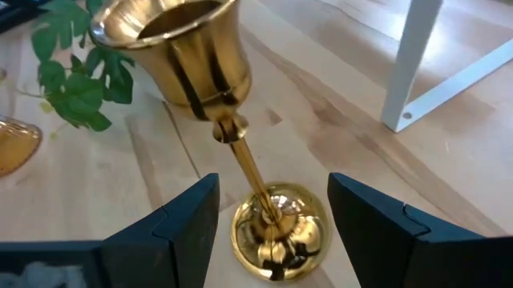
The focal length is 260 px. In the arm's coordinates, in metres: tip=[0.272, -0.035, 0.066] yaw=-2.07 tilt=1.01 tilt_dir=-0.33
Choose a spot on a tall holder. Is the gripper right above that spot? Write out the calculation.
Tall holder: pixel (177, 34)
Spot straight below the gripper: (302, 239)
Gap right in the image ≈ -0.011 m
Gap up in the image ≈ 0.008 m
Image right, in the arm's axes = (cos(yaw), sin(yaw)) = (cos(-2.07), sin(-2.07)) = (-0.479, -0.878)
Image up, in the arm's axes = (-sin(yaw), cos(yaw)) = (0.878, -0.479)
Move = gap right × image right + gap up × image up = -0.011 × (-0.479, -0.878) + 0.008 × (0.878, -0.479) = (0.012, 0.006) m
Goal = tip + move = (0.272, -0.035) + (0.012, 0.006) = (0.284, -0.029) m
Distance to move = √(0.012² + 0.006²) = 0.013 m
Lined up (within 0.02 m)? 0.013 < 0.02, so yes
